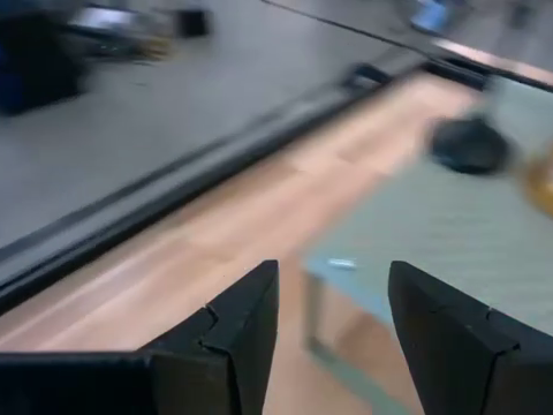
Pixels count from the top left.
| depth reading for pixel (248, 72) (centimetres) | 265 |
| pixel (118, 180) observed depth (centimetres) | 182 |
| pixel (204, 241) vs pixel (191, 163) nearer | pixel (204, 241) |
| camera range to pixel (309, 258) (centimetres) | 21 |
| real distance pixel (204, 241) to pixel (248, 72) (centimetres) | 245 |
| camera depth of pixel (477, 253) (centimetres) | 21 |
